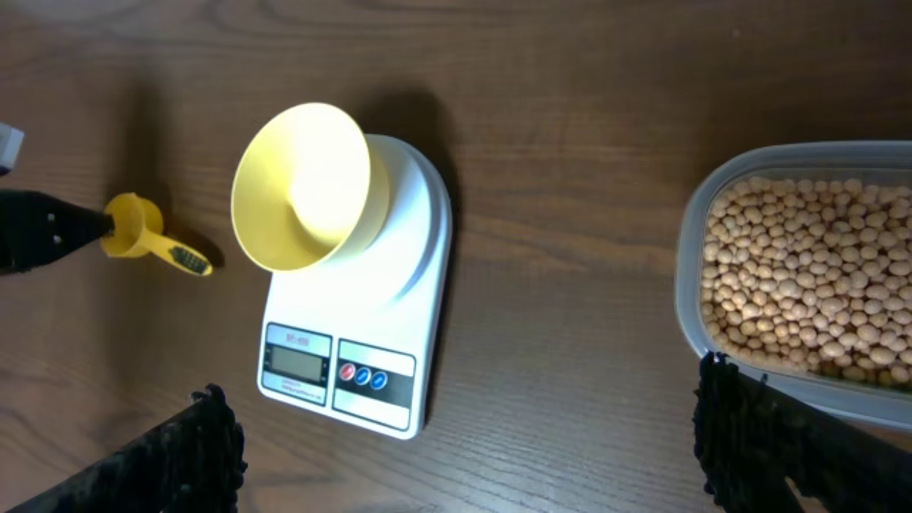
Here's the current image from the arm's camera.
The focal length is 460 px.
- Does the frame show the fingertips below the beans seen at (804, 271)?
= yes
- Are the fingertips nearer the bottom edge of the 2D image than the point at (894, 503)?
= no
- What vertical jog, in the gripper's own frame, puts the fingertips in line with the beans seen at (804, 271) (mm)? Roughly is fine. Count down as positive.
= +29
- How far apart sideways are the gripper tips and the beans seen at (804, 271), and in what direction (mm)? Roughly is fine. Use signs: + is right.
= +170
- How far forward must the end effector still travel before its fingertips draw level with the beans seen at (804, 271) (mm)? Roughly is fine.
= 128
